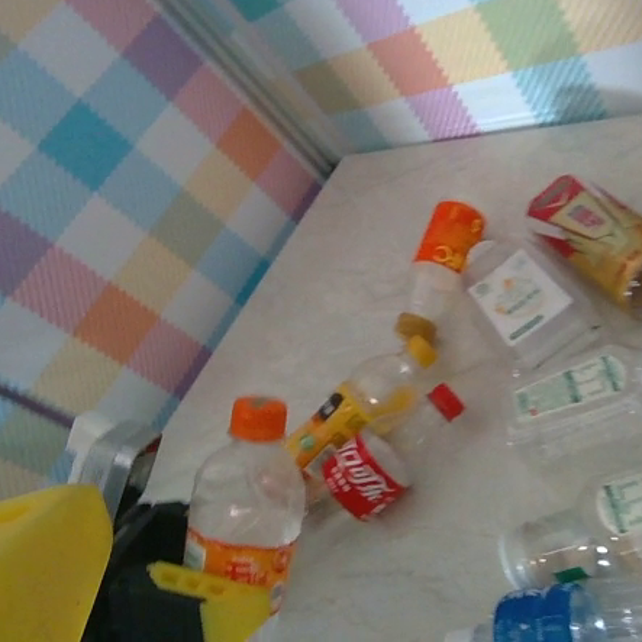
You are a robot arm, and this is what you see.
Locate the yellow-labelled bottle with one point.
<338, 416>
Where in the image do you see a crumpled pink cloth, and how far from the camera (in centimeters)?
I don't see any crumpled pink cloth in this image.
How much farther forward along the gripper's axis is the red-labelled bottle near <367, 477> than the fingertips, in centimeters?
About 27.7 centimetres.
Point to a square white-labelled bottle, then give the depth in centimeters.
<518, 294>, 47.5 centimetres
